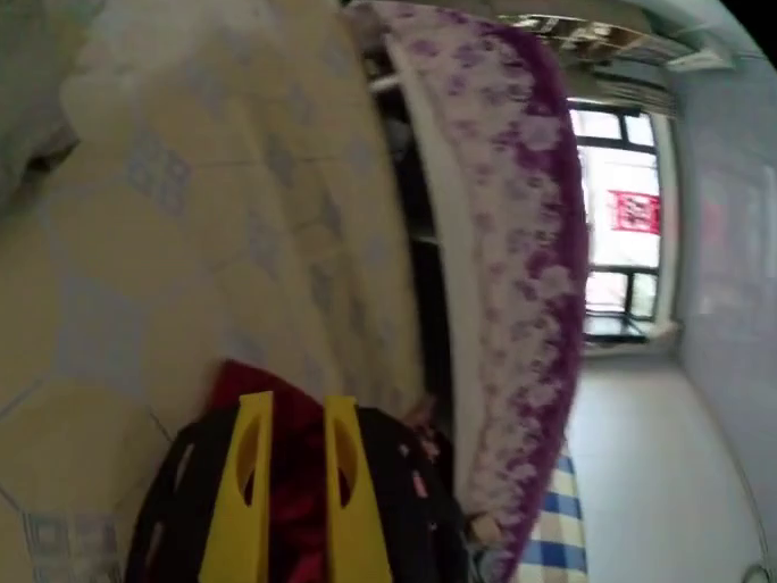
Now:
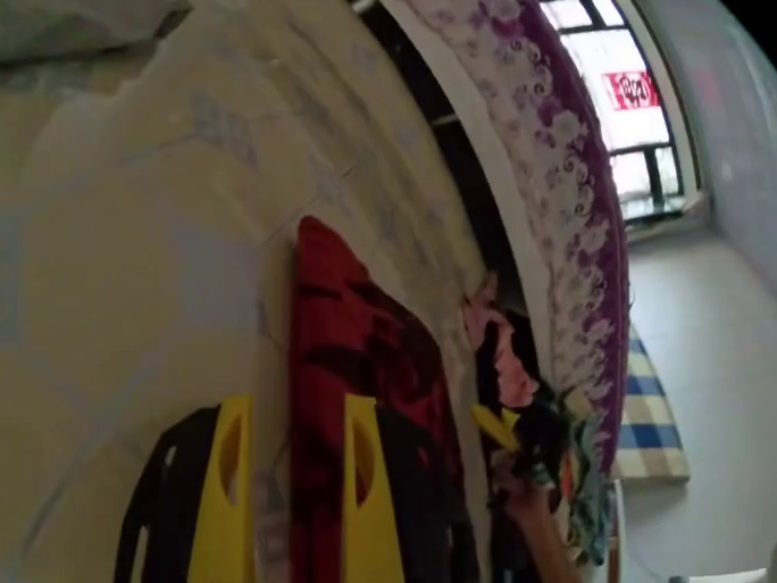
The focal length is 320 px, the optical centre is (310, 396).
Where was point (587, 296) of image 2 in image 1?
[518, 439]
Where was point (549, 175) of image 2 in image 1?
[515, 325]
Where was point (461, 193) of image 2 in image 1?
[420, 316]
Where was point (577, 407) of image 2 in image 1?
[484, 528]
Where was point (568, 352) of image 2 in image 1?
[486, 482]
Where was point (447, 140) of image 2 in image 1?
[422, 260]
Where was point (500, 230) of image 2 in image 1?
[449, 360]
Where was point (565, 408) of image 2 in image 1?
[471, 527]
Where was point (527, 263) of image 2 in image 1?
[466, 400]
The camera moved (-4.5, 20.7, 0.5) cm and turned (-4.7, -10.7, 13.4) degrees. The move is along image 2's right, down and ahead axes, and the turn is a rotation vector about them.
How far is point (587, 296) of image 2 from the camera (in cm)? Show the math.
Same point in image 1: (518, 439)
Lens distortion: too large to triangulate
Estimated depth ~ 74.2 cm
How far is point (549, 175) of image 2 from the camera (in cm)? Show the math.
Same point in image 1: (515, 325)
Lens distortion: too large to triangulate
Estimated depth ~ 55.4 cm
